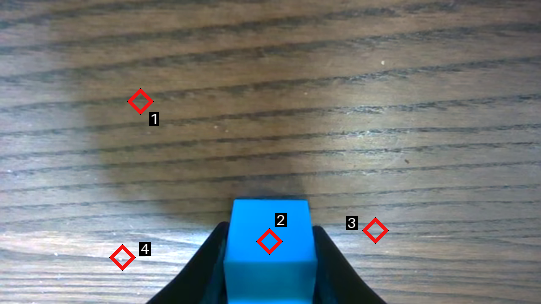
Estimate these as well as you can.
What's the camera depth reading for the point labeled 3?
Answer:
~4.2in
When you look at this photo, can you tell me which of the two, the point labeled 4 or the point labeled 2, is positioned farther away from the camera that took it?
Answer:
the point labeled 4
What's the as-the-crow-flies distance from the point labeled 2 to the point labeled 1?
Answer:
~2.2in
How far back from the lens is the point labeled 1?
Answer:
~3.2in
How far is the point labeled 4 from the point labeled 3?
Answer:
~4.0in
